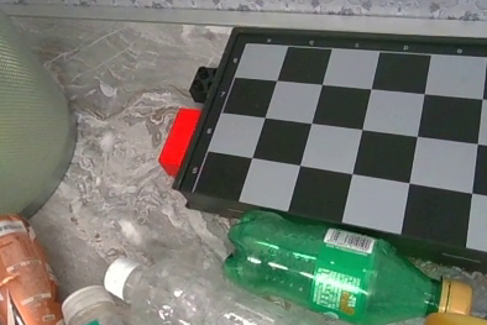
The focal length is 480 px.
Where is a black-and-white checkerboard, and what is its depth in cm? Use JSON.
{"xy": [435, 140], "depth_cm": 35.5}
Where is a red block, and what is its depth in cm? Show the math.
Location: (188, 118)
Edge pixels: (165, 172), (191, 109)
Size in pixels = sqrt((191 - 165)^2 + (172 - 109)^2) = 68 px
Physical size ≈ 6.4 cm
Distance from the camera = focal length * physical size / size in pixels = 480 * 6.4 / 68 = 45.2 cm
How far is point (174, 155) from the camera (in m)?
0.44
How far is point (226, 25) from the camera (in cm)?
55.2
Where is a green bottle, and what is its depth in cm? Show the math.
Location: (350, 276)
Edge pixels: (232, 240), (468, 312)
Size in pixels = sqrt((468 - 232)^2 + (312 - 240)^2) = 247 px
Physical size ≈ 15.4 cm
Distance from the camera = focal length * physical size / size in pixels = 480 * 15.4 / 247 = 29.9 cm
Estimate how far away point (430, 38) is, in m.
0.40
